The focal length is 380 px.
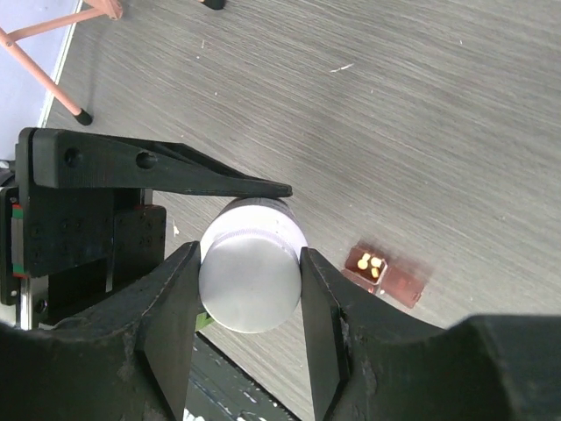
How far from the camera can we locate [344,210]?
1.373 feet

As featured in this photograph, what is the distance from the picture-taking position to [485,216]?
0.365 metres

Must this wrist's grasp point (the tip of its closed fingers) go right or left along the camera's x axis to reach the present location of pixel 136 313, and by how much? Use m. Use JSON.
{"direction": "left", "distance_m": 0.019}

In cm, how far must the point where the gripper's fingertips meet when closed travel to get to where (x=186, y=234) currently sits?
37.5

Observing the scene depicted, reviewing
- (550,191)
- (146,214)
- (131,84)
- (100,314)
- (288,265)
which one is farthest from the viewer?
(131,84)

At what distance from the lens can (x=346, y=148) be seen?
41.3 cm

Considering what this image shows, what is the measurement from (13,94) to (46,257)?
2.072 feet

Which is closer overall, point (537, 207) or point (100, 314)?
point (100, 314)

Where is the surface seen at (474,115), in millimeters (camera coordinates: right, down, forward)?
(180, -89, 364)

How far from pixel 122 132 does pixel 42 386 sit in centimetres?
55.4

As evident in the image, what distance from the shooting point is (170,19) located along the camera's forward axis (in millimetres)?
495

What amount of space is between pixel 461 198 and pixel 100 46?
0.530m

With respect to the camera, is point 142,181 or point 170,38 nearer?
point 142,181

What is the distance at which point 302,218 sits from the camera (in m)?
0.437

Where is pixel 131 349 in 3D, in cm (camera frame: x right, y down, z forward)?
(-2.7, 2.5, 6.6)

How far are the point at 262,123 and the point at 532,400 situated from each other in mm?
437

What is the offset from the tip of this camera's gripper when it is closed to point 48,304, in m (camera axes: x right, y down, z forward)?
(-0.091, 0.025, 0.013)

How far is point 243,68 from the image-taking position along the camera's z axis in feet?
1.496

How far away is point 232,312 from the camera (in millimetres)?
141

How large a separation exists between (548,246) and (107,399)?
0.391m

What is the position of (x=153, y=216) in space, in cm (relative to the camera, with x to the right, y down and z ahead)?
(-7.6, 0.3, 22.3)

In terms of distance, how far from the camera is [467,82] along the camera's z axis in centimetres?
36.4

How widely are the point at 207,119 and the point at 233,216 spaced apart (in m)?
0.349

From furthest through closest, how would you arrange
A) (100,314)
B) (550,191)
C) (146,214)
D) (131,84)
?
1. (131,84)
2. (550,191)
3. (146,214)
4. (100,314)

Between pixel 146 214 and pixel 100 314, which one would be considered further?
pixel 146 214

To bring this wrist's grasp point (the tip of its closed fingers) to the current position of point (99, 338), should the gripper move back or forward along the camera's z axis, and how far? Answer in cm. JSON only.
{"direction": "back", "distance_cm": 9.5}

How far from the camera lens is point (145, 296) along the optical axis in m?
0.091
